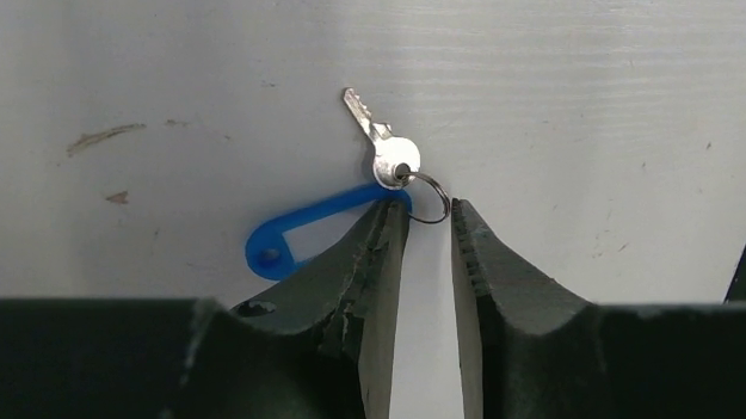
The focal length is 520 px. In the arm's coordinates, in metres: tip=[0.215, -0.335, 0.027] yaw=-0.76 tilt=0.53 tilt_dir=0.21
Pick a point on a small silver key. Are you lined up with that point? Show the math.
Small silver key: at (396, 152)
Spot straight below the gripper: (416, 196)
Offset right in the image ≈ -0.006 m
Offset up in the image ≈ 0.016 m
Image right, in the arm's axes = (cos(yaw), sin(yaw)) = (cos(-0.76), sin(-0.76)) = (0.725, -0.689)
Image up, in the arm's axes = (-sin(yaw), cos(yaw)) = (0.689, 0.725)
Move = offset right * image right + offset up * image up = -0.006 * (0.725, -0.689) + 0.016 * (0.689, 0.725) = (0.007, 0.016) m
Target = tip + move = (0.215, -0.335) + (0.007, 0.016) = (0.222, -0.319) m
Distance to move = sqrt(0.007^2 + 0.016^2) = 0.017 m
Lined up (within 0.02 m)? 0.017 < 0.02, so yes
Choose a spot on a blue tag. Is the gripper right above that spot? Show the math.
Blue tag: at (273, 265)
Spot straight below the gripper: (416, 196)
Offset right in the image ≈ -0.043 m
Offset up in the image ≈ -0.014 m
Image right, in the arm's axes = (cos(yaw), sin(yaw)) = (cos(-0.76), sin(-0.76)) = (0.725, -0.689)
Image up, in the arm's axes = (-sin(yaw), cos(yaw)) = (0.689, 0.725)
Move = offset right * image right + offset up * image up = -0.043 * (0.725, -0.689) + (-0.014) * (0.689, 0.725) = (-0.041, 0.019) m
Target = tip + move = (0.215, -0.335) + (-0.041, 0.019) = (0.174, -0.316) m
Distance to move = sqrt((-0.041)^2 + 0.019^2) = 0.045 m
Lined up (within 0.02 m)? 0.045 >= 0.02, so no
